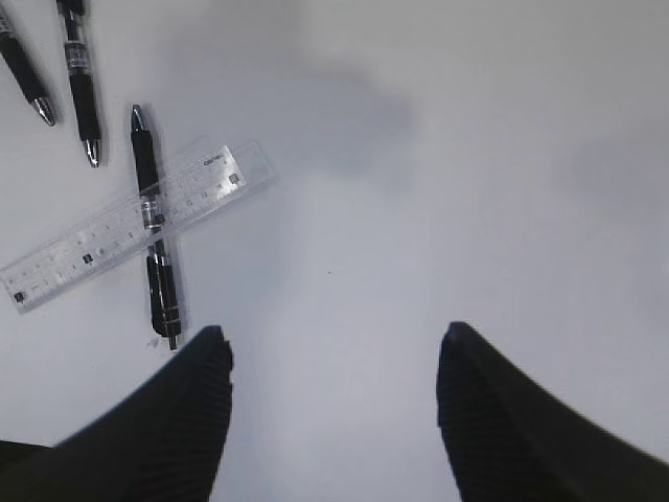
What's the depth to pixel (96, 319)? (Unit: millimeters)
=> roughly 317 mm
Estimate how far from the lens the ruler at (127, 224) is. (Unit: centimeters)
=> roughly 30.5 cm
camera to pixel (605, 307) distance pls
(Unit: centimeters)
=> roughly 32.5 cm
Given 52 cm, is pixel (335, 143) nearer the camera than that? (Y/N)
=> Y
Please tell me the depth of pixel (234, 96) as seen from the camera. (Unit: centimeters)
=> roughly 31.3 cm
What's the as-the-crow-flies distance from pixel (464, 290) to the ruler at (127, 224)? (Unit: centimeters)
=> roughly 20.9 cm
